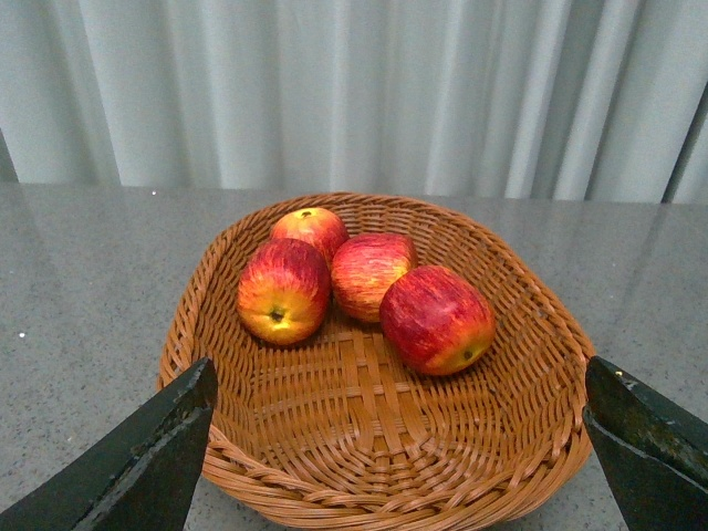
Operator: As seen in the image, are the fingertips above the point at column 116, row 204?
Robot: no
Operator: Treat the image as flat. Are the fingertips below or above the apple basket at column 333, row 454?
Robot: above
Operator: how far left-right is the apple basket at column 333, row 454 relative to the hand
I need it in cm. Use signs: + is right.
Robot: -2.0
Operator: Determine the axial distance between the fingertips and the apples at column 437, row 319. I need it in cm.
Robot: 13.8
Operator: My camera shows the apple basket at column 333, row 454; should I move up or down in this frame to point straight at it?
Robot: down
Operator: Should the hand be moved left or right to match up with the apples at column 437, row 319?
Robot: right
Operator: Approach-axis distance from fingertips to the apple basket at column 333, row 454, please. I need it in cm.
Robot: 8.2
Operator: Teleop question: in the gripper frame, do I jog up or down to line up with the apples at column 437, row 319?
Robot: down
